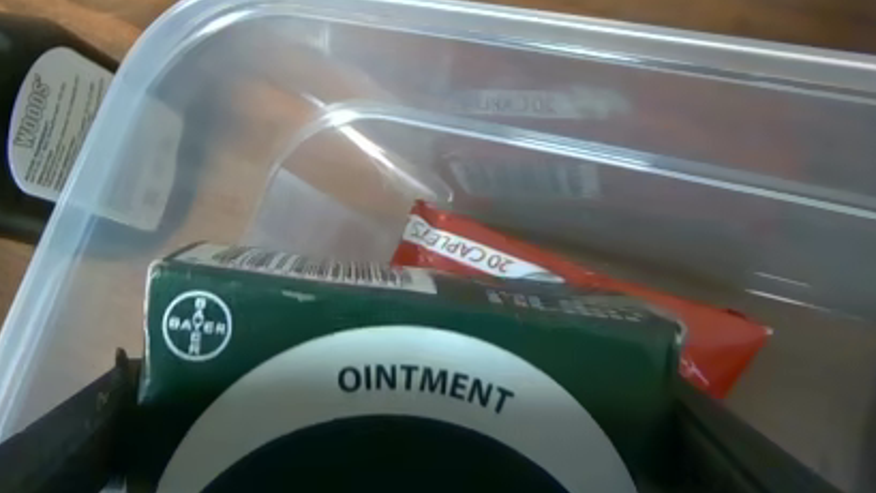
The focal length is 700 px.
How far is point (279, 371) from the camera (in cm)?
7.7
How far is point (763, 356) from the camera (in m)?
0.145
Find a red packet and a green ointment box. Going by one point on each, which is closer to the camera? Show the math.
Red packet: pixel (448, 243), depth ≈ 13.8 cm
Green ointment box: pixel (390, 410), depth ≈ 7.6 cm
Comparison: 7.6 < 13.8
Answer: green ointment box
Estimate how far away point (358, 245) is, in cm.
14.5
